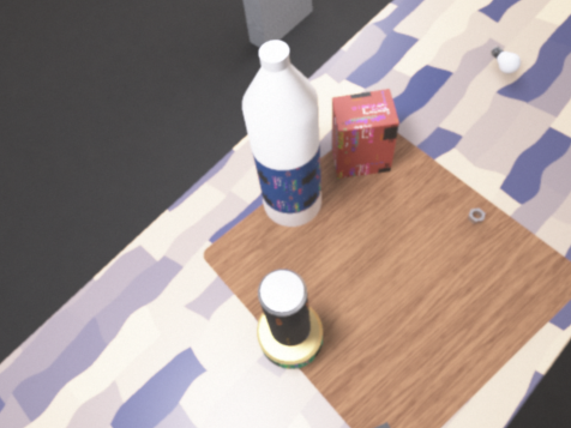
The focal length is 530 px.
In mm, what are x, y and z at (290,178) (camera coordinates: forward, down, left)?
(679, -46, -6)

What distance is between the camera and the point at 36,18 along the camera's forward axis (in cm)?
232.1

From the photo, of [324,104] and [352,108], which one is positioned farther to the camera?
[324,104]

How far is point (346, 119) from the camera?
73.5cm

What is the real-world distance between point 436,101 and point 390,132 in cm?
19.3

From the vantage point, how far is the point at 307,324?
638 millimetres

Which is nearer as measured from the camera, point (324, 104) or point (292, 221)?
point (292, 221)

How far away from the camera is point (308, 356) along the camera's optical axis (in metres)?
0.672

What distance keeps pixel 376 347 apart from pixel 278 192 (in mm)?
237

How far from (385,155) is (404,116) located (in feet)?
0.408

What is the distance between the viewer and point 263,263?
0.772m

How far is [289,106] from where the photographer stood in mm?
579

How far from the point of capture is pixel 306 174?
686 millimetres

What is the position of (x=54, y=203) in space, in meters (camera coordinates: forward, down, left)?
(1.831, -0.039, 0.825)

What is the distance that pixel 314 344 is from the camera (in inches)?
26.64

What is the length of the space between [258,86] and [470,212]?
0.377m
